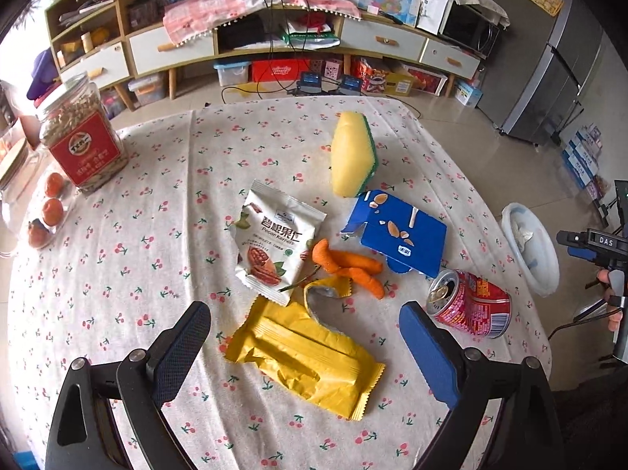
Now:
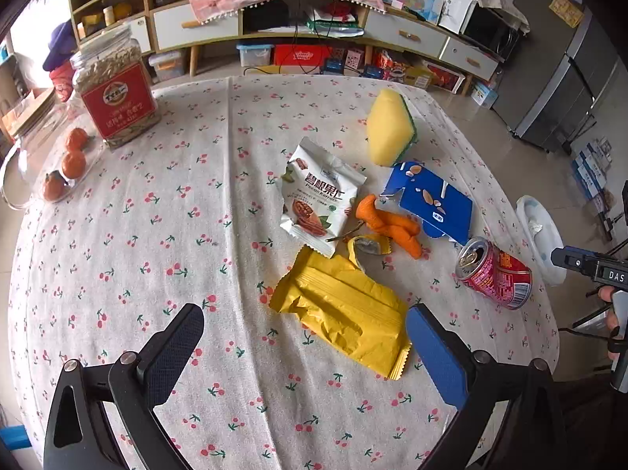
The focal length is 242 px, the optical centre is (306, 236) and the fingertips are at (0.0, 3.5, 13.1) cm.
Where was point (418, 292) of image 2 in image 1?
[383, 332]
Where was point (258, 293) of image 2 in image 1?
[217, 343]
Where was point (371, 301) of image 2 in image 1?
[326, 350]
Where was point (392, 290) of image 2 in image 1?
[349, 337]
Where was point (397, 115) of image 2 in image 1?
[356, 143]
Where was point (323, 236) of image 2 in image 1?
[276, 286]
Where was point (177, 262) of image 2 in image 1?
[145, 313]
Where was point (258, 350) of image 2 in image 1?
[220, 395]
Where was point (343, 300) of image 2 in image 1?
[297, 350]
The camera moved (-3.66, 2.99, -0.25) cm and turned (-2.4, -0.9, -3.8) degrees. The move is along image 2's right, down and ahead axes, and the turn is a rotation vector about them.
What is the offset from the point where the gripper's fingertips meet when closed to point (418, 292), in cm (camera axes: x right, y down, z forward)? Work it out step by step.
Match in image 1: (383, 332)
Lens distortion: too large to triangulate
Depth by eye ≈ 19.6 cm
Right of the camera ≈ 10.1 cm
Down from the camera ≈ 5.0 cm
From the fingertips = (right, down, depth) − fingertips = (10.1, 5.0, 19.6) − (0.0, 3.5, 13.1) = (10.1, 1.5, 6.5) cm
If I closed now, would that point be between the fingertips? no
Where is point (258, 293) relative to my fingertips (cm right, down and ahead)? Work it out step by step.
Match in image 1: (217, 343)
Lens distortion: too large to triangulate
Depth by eye ≈ 17.8 cm
Right of the camera ≈ -3.7 cm
Down from the camera ≈ 4.3 cm
From the fingertips = (right, down, depth) − fingertips = (-3.7, 4.3, 17.8) − (0.0, 3.5, 13.1) = (-3.7, 0.8, 4.7) cm
If I closed now, would that point be between the fingertips? no
